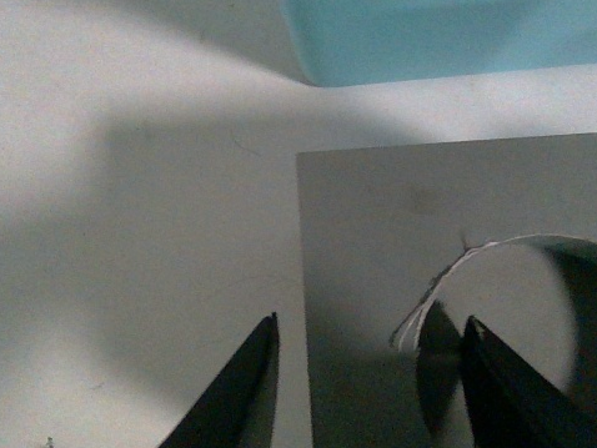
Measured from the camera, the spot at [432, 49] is 15.2 cm away.
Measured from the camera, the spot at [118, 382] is 17.5 cm away.
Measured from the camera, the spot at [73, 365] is 17.7 cm away.
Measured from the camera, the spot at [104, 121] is 19.0 cm away.
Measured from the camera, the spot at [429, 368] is 9.7 cm away.
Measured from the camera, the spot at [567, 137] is 9.2 cm away.
